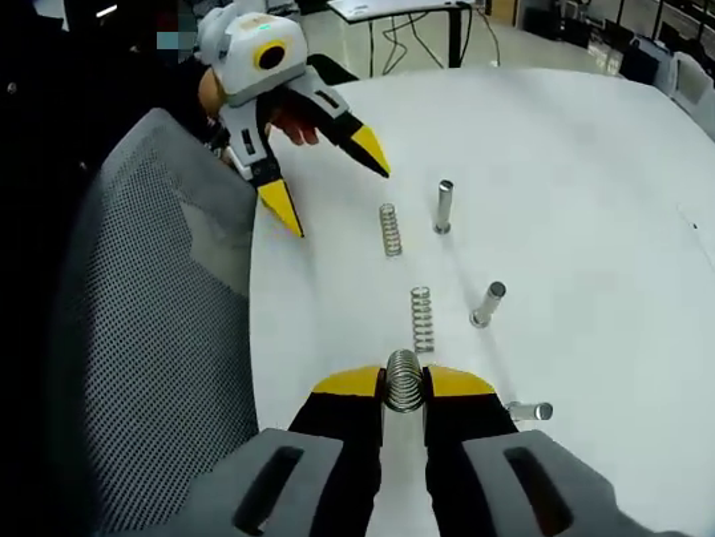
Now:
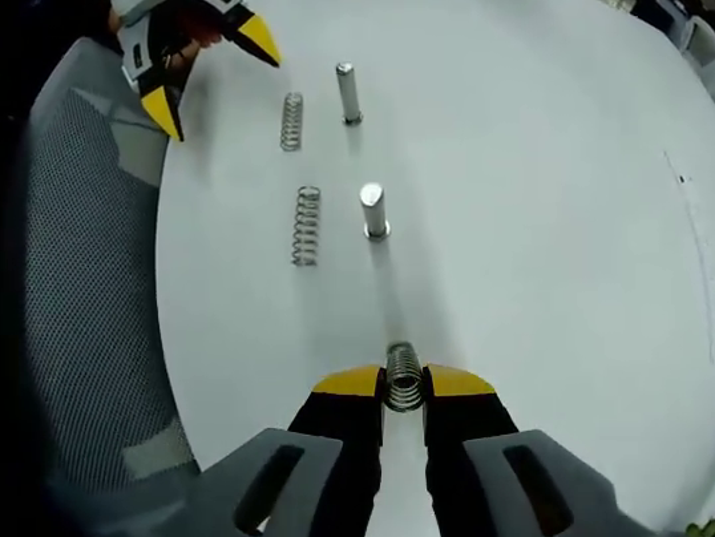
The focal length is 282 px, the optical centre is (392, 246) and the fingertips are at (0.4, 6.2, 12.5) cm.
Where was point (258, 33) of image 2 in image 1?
[369, 144]
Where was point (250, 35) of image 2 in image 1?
[362, 144]
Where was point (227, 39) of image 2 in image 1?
[333, 143]
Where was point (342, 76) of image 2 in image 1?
[443, 192]
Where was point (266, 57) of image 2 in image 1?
[376, 167]
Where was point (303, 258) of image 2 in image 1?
[424, 347]
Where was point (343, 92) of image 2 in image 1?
[441, 205]
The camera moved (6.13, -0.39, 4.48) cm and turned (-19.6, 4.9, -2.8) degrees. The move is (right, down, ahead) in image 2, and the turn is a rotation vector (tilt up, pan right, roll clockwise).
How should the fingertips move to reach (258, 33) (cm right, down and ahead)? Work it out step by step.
In image 1: (369, 144)
Lens distortion: too large to triangulate
Depth by eye ≈ 14.9 cm
Right of the camera ≈ -10.2 cm
Down from the camera ≈ -16.0 cm
From the fingertips = (right, down, depth) - fingertips = (-10.2, -16.0, 14.9) - (0.4, 6.2, 12.5) = (-10.6, -22.2, 2.4) cm
If I closed now, would that point be between the fingertips? no
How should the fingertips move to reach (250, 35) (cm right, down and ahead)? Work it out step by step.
In image 1: (362, 144)
Lens distortion: too large to triangulate
Depth by eye ≈ 14.6 cm
Right of the camera ≈ -10.7 cm
Down from the camera ≈ -15.8 cm
From the fingertips = (right, down, depth) - fingertips = (-10.7, -15.8, 14.6) - (0.4, 6.2, 12.5) = (-11.1, -22.0, 2.1) cm
If I closed now, would that point be between the fingertips? no
